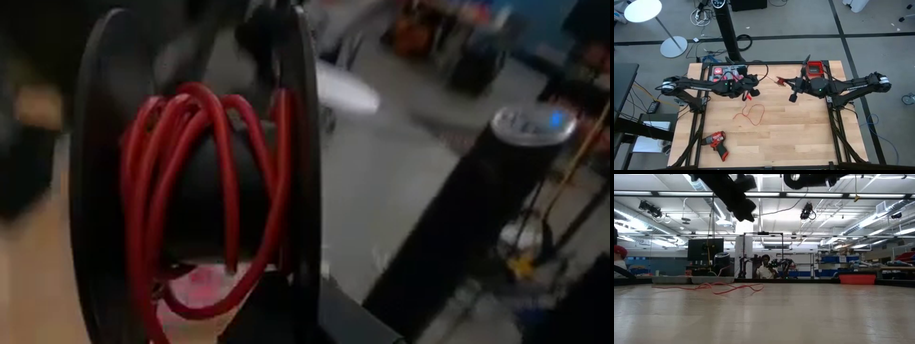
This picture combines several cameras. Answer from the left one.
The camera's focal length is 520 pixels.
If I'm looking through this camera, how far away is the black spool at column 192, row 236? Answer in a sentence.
The range from the camera to the black spool at column 192, row 236 is 0.11 metres.
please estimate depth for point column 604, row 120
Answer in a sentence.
The range from the camera to point column 604, row 120 is 2.41 metres.
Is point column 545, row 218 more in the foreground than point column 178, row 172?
No.
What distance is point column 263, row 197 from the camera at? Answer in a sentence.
Along the camera's viewing axis, point column 263, row 197 is 0.11 metres out.
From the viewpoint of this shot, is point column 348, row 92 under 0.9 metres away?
No.
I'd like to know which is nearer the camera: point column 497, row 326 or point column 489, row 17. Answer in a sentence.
Of point column 489, row 17 and point column 497, row 326, the one nearer the lens is point column 497, row 326.
